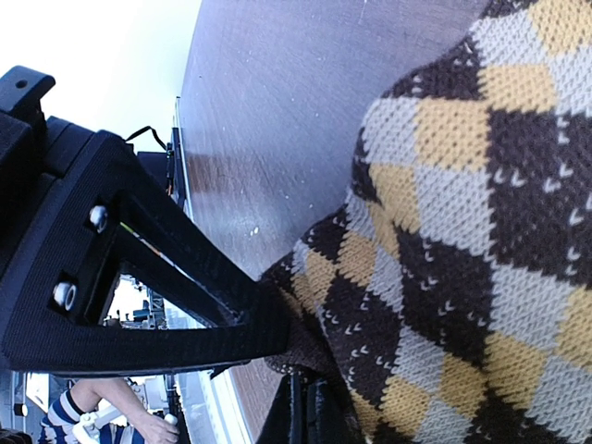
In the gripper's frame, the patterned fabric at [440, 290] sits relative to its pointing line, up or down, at 5.5 centimeters up.
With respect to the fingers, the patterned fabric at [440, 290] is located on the right.
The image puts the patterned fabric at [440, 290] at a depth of 5.1 centimeters.
